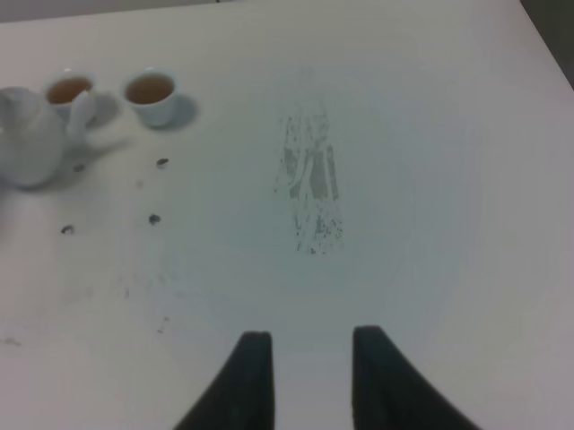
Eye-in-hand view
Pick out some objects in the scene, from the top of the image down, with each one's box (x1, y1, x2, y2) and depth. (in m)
white tea cup: [121, 67, 178, 127], 0.525 m
white tea cup: [41, 69, 97, 122], 0.523 m
white teapot: [0, 87, 95, 187], 0.476 m

